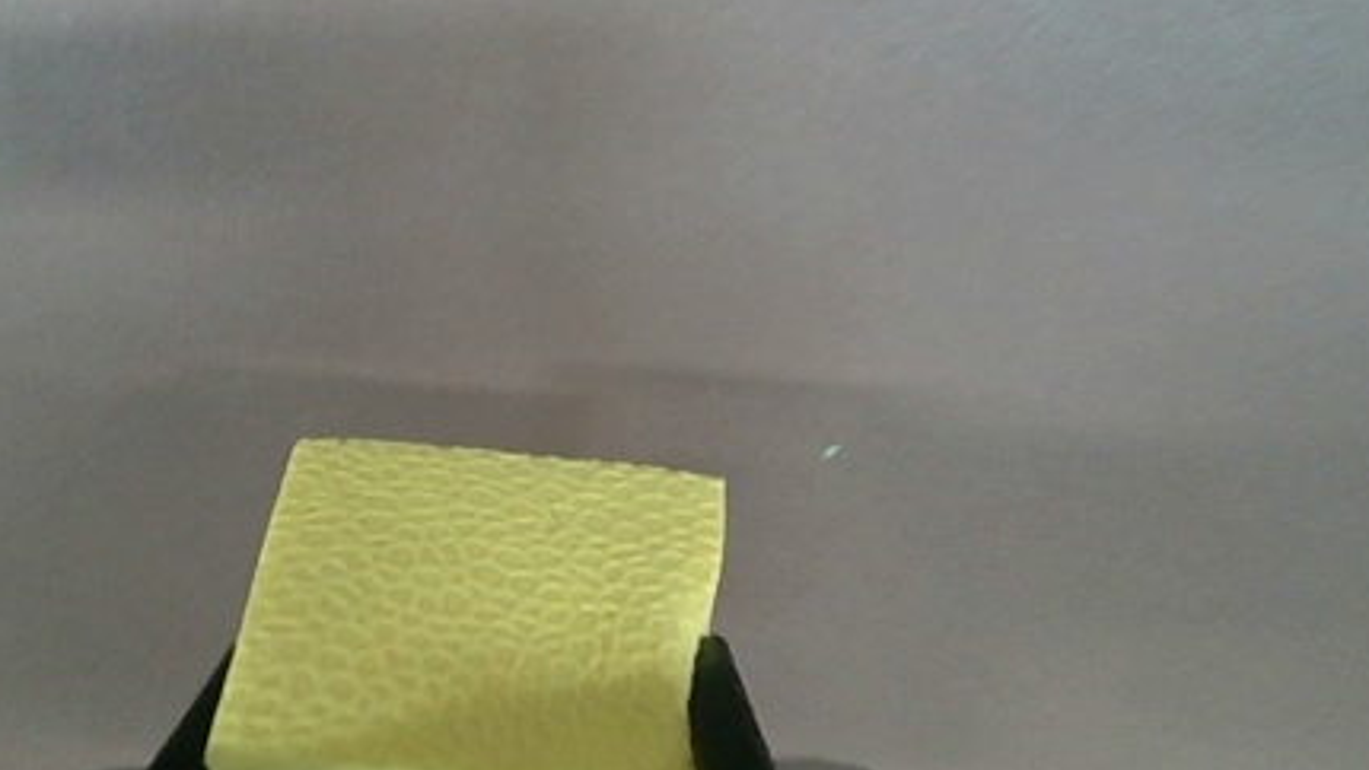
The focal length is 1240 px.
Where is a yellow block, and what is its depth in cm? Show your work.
Position in the image: (447, 736)
Edge pixels: (219, 718), (689, 748)
Size in pixels = sqrt((689 - 219)^2 + (748 - 718)^2) = 471 px
Real size ≈ 5.0 cm
Depth = focal length * real size / size in pixels = 1240 * 5.0 / 471 = 13.2 cm
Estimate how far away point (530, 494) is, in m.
0.159
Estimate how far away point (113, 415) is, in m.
0.237
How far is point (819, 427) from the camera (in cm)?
22.8
